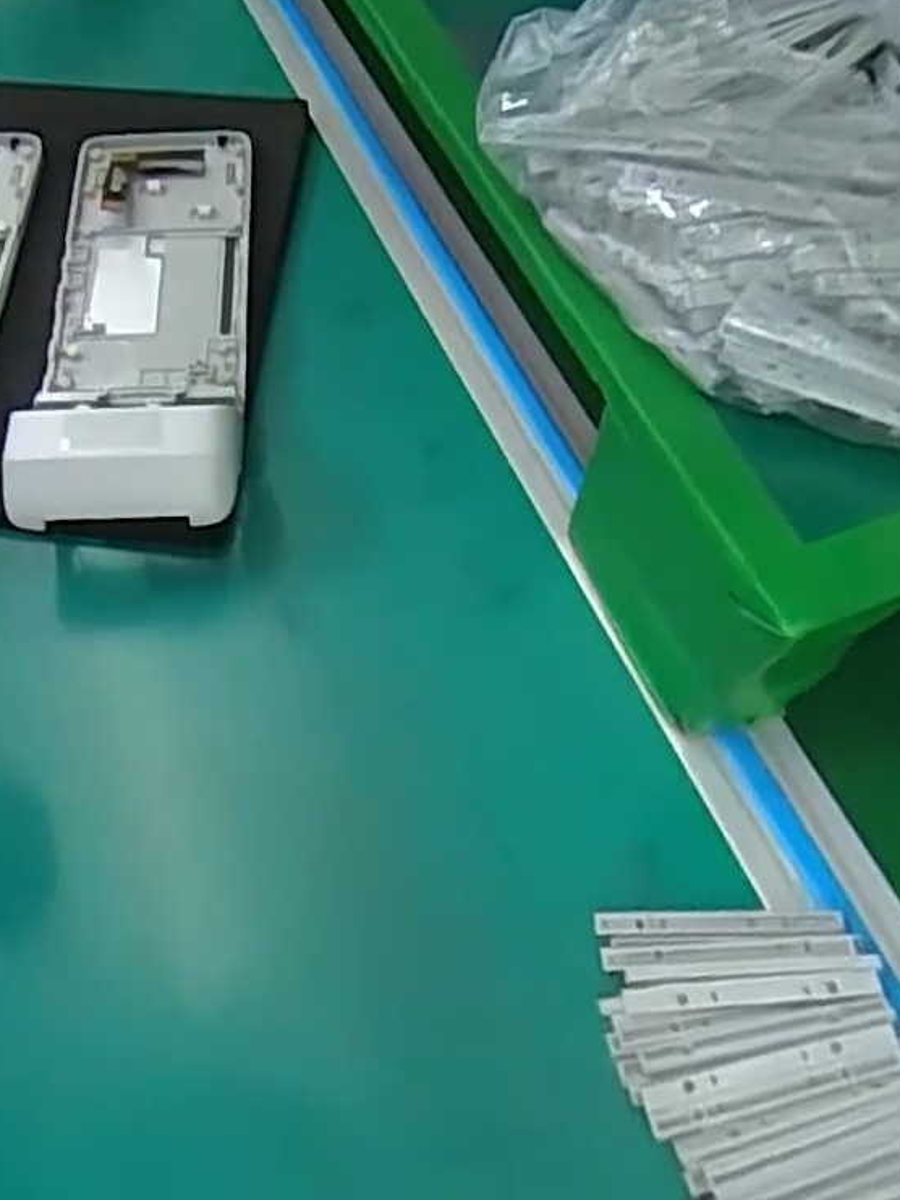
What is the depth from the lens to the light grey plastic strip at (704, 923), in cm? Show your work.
Edge pixels: (595, 924), (843, 921)
Real span across the line of sight: about 7.6 cm
Span in the image = sqrt((843 - 595)^2 + (924 - 921)^2) = 248 px
Focal length: about 1070 px
Depth = focal length * real span / span in the image = 1070 * 7.6 / 248 = 32.8 cm
